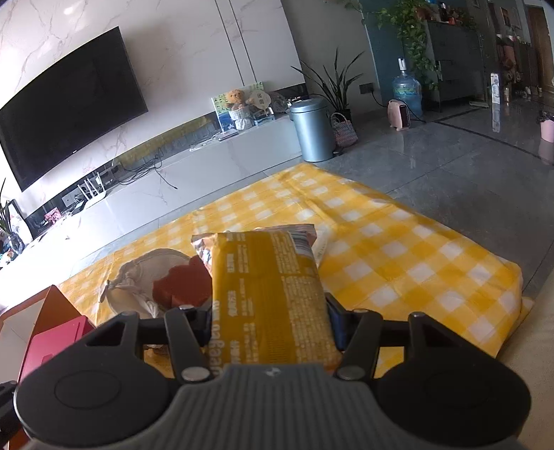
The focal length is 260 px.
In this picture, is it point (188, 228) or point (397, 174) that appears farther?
point (397, 174)

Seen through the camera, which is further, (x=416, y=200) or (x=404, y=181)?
(x=404, y=181)

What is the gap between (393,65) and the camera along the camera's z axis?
2.046 metres

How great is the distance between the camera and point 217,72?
162.6 cm

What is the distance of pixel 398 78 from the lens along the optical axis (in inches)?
78.79

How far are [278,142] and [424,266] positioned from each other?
5.283 ft

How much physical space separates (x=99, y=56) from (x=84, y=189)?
963 millimetres

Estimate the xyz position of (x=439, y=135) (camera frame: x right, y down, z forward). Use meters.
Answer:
(1.215, -0.678, 1.638)

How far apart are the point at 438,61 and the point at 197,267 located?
2780 millimetres

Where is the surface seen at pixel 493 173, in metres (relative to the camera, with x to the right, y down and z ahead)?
(1.213, -0.304, 1.103)

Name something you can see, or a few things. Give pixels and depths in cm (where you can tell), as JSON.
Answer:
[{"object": "yellow crinkly snack packet", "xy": [268, 296]}, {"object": "yellow checked tablecloth", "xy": [402, 265], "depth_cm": 31.5}]

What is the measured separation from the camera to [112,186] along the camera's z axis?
5.301 feet

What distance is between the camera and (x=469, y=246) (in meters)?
0.302

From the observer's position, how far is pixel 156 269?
32.9 cm

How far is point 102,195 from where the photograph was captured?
5.055 feet

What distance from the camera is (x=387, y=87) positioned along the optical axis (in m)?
2.139

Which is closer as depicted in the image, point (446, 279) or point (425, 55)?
point (446, 279)

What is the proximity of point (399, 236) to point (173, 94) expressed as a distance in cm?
177.5
